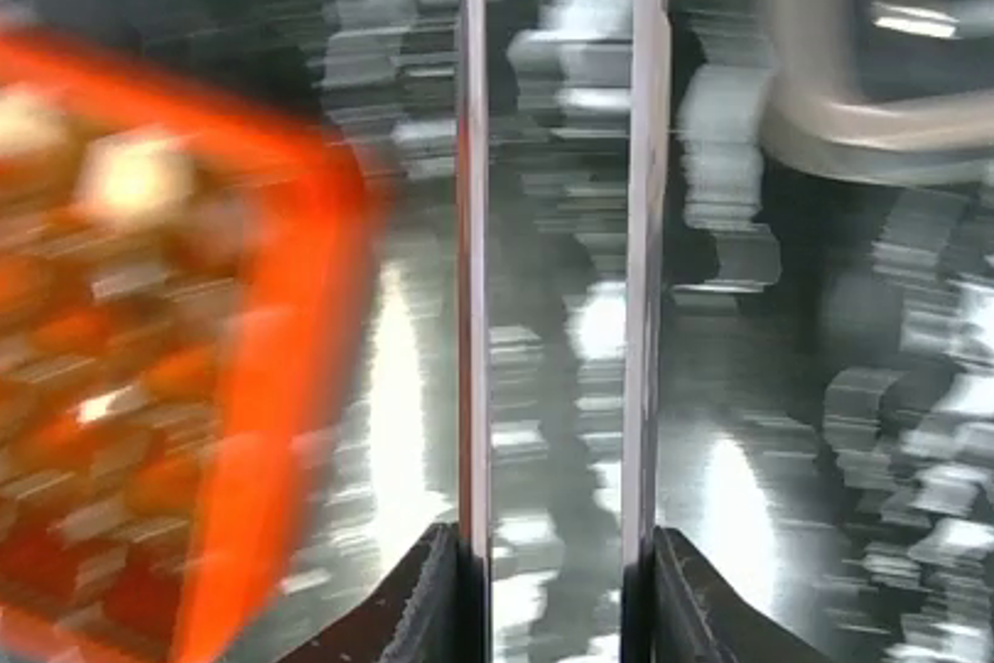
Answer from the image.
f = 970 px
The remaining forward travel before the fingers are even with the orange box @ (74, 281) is seven inches.
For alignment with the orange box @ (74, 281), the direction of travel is left.
